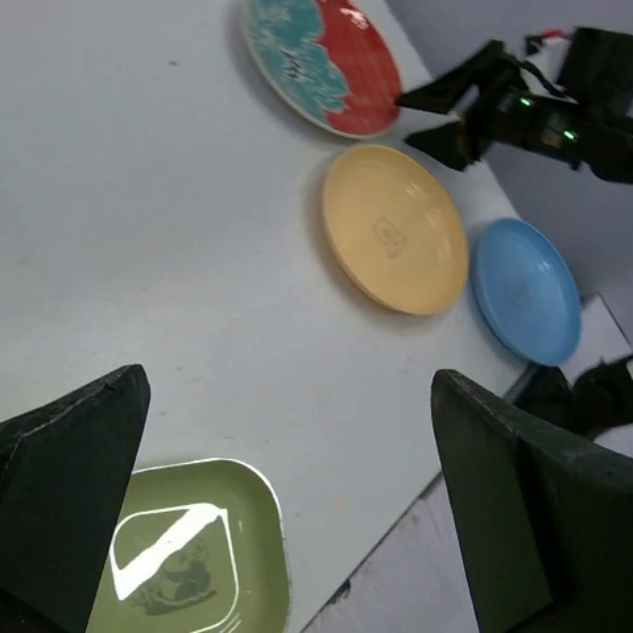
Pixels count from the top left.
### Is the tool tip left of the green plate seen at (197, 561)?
no

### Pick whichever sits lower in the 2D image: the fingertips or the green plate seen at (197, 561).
The green plate seen at (197, 561).

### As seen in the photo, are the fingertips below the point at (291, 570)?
No.

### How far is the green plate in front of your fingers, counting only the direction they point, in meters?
About 0.020 m.

